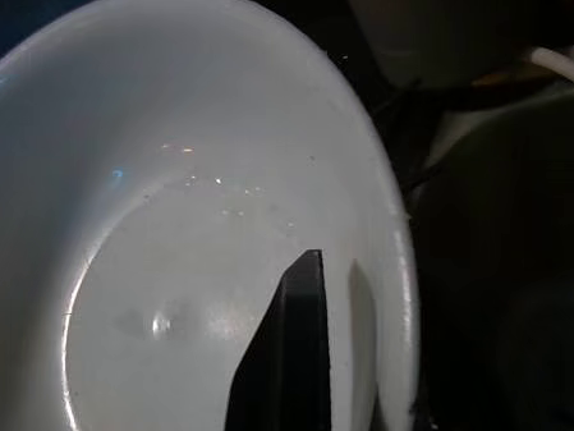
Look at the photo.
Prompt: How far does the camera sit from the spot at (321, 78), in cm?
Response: 8.5 centimetres

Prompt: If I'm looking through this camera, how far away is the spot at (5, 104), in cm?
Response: 13.2 centimetres

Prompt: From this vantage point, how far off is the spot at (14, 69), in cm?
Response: 12.8 centimetres

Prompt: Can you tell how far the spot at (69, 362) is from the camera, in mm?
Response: 148 millimetres

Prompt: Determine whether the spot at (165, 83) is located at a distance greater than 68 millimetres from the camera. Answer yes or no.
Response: yes

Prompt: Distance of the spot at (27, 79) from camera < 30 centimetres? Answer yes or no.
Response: yes

